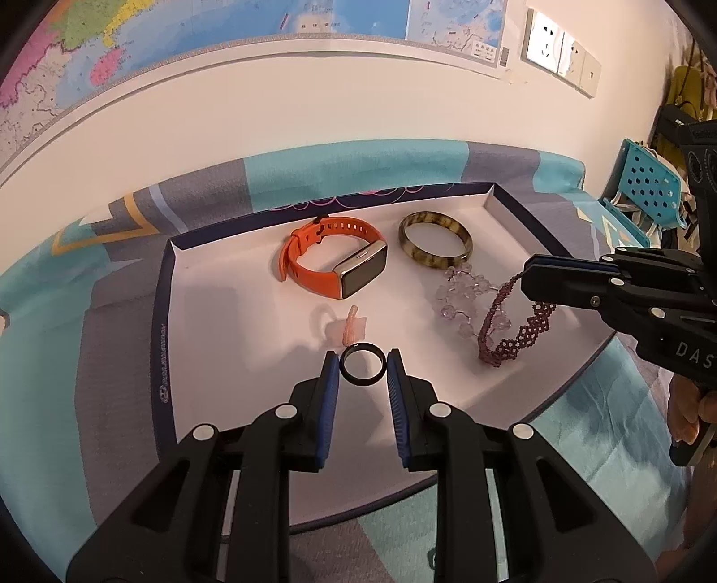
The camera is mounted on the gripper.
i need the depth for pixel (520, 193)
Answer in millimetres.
326 mm.
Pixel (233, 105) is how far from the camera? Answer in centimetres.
18.0 cm.
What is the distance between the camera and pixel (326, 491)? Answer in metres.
0.103 m.
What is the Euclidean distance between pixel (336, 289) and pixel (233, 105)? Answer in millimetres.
185 mm.
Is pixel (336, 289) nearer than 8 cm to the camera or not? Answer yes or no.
No.
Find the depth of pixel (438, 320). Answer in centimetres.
16.9 cm.
